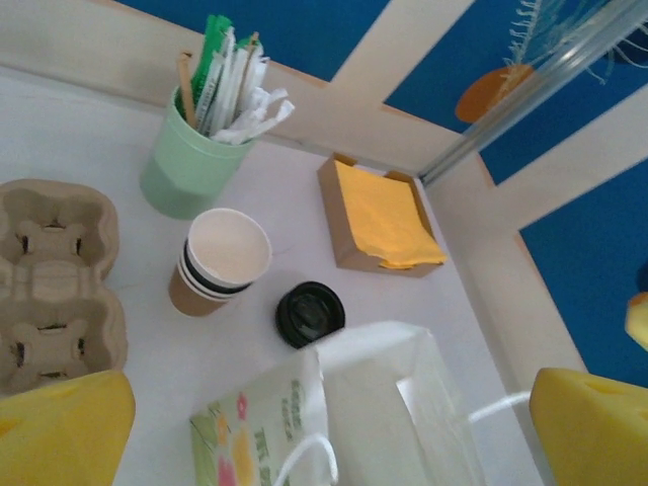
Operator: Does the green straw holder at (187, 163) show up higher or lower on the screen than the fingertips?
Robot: higher
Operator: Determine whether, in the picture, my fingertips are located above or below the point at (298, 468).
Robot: above
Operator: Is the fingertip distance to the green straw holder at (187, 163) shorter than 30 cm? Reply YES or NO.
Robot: NO
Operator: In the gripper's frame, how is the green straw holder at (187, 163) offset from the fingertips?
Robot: 16.1 cm left, 4.4 cm down, 38.0 cm forward
